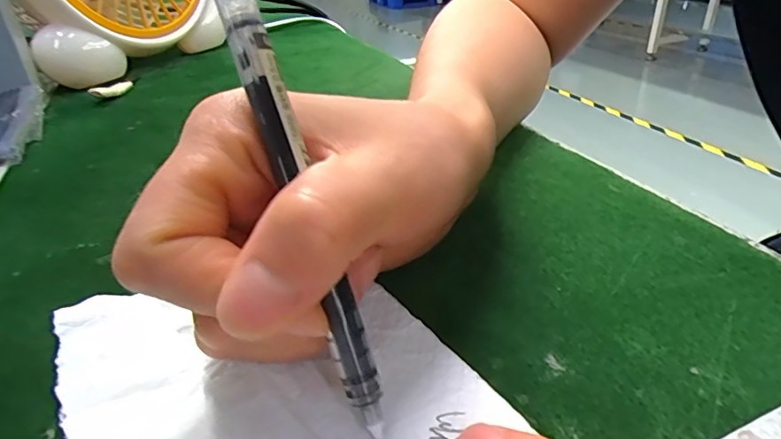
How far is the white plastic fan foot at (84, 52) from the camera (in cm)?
44.8
